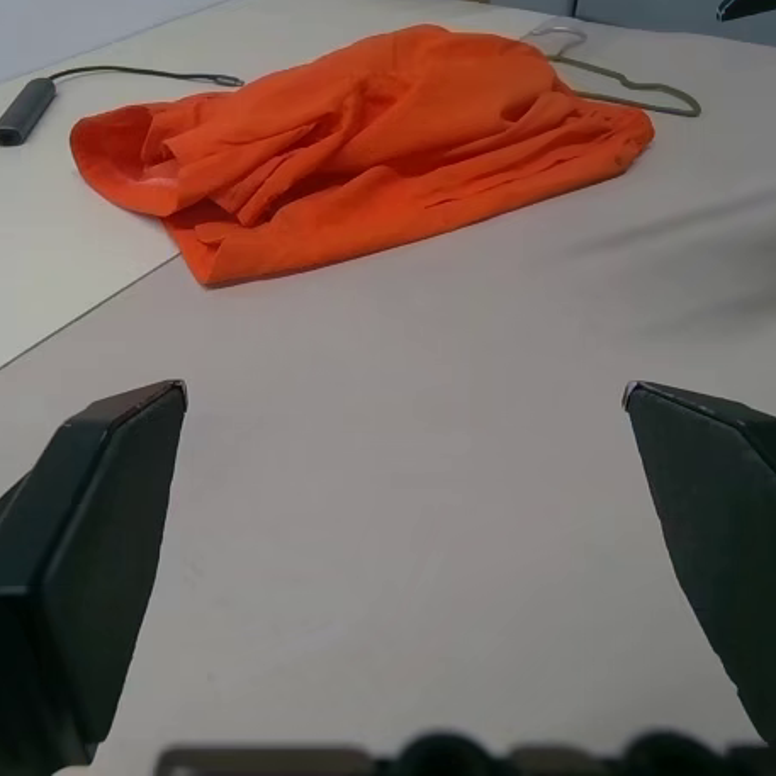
The maximum extent of the fabric is roughly 0.328 m.
